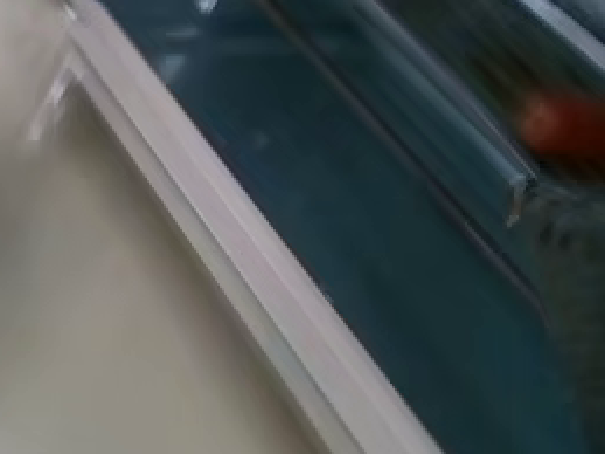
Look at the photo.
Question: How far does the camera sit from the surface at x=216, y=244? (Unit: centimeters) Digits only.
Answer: 26.3

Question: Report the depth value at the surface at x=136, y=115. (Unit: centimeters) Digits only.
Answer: 27.3

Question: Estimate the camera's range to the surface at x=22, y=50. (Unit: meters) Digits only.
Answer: 0.336

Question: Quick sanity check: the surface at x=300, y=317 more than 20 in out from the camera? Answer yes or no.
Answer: No.

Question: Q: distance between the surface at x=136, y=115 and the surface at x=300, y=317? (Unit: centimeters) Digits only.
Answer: 7.8

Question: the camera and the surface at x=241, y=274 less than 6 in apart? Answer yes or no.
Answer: No.

